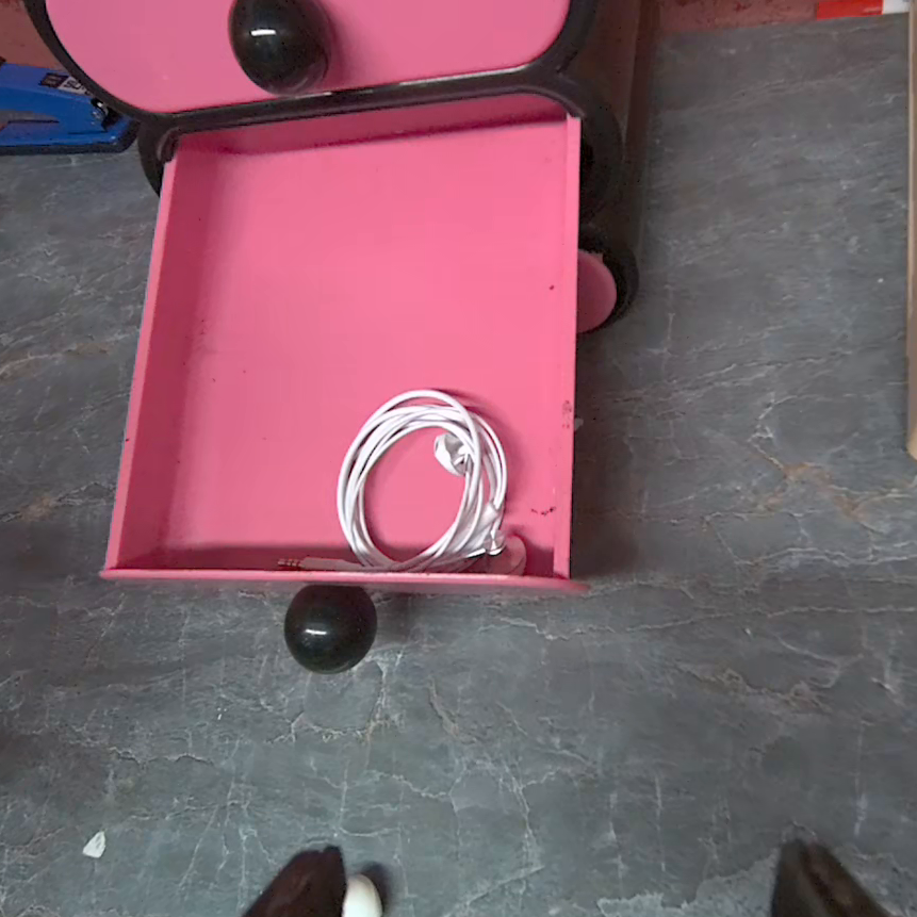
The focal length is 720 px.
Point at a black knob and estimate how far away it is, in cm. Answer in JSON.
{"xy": [274, 19], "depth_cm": 21.4}
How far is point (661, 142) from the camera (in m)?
0.40
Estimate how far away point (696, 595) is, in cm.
27.0
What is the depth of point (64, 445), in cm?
37.8
